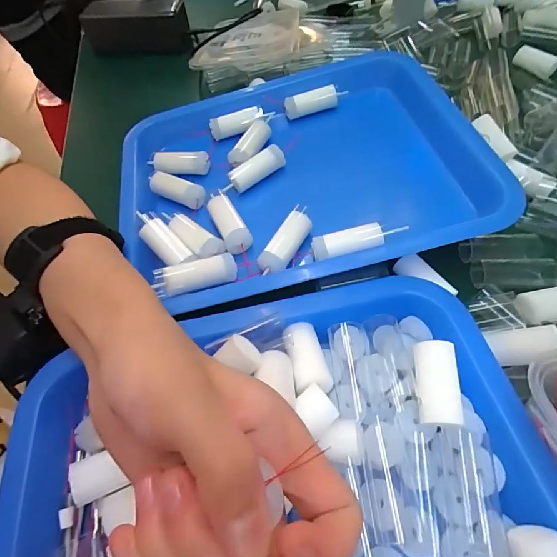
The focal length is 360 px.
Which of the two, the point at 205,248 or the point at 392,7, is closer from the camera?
the point at 205,248

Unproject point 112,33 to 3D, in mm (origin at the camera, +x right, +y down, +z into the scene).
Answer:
(-219, -323, 446)

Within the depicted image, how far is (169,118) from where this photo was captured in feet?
1.119

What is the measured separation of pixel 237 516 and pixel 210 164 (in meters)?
0.290

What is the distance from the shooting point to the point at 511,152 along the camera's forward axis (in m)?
0.299

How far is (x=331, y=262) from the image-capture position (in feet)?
0.775

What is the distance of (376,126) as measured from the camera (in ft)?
1.135

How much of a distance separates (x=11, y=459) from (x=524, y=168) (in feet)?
1.326

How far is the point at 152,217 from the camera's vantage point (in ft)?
0.873

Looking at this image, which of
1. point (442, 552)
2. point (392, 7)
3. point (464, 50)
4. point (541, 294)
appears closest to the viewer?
point (442, 552)

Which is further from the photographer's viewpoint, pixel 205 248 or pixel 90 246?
pixel 205 248

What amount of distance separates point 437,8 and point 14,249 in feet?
1.825

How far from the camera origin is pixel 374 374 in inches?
8.72

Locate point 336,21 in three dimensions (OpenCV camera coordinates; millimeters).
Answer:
(76, -341, 455)

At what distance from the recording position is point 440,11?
45.7cm

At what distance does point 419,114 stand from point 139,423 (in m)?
0.324

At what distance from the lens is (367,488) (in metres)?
0.197

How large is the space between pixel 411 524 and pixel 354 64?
1.182 feet

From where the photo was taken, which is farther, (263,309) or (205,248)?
(205,248)

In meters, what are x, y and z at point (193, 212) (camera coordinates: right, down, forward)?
(-0.072, -0.056, 0.301)

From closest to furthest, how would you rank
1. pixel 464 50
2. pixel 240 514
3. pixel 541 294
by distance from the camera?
pixel 240 514, pixel 541 294, pixel 464 50

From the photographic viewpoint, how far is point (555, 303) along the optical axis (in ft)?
0.794
